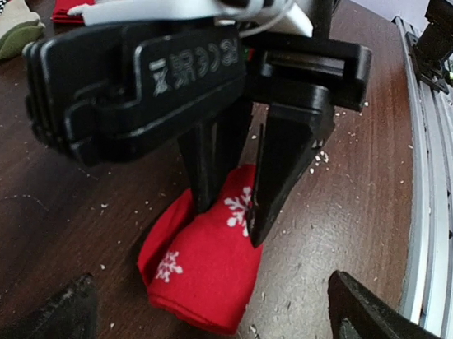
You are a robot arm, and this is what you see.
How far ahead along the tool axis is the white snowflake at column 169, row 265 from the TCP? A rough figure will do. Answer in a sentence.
The remaining forward travel before the fingers are even with the white snowflake at column 169, row 265 is 2cm.
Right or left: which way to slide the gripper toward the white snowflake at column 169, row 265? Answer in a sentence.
Aligning the TCP with the white snowflake at column 169, row 265 requires a shift to the left.
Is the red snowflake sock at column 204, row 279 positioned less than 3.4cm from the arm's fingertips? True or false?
true
